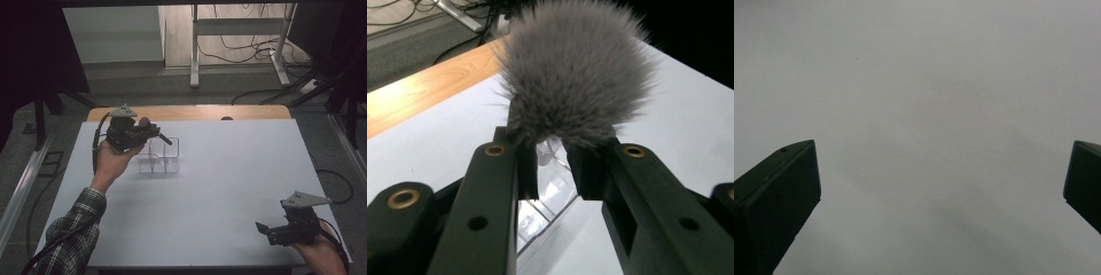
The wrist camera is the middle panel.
<question>Work out whether the fluffy grey fur pom-pom at 575,74 or the surface at 481,189 is the more distant one.</question>
<answer>The fluffy grey fur pom-pom at 575,74.</answer>
<question>Work out whether the surface at 397,21 or the surface at 393,175 is the more distant one.</question>
<answer>The surface at 397,21.</answer>
<question>Work out whether the surface at 679,193 or the surface at 725,138 is the more distant one.</question>
<answer>The surface at 725,138.</answer>
